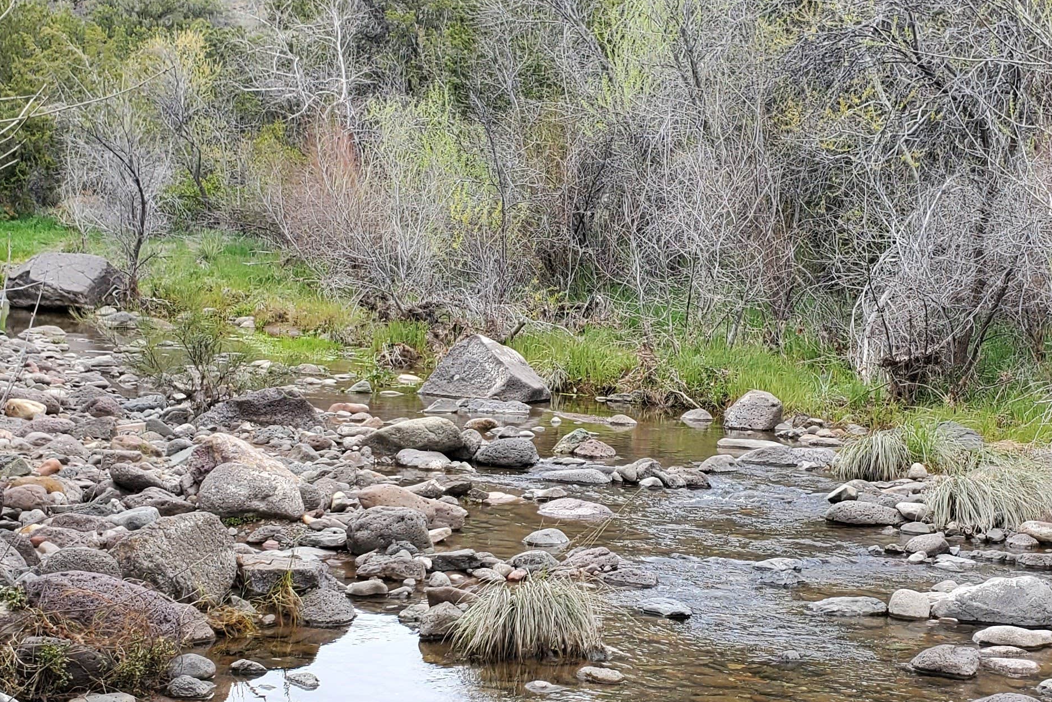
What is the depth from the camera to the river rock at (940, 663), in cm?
681.6
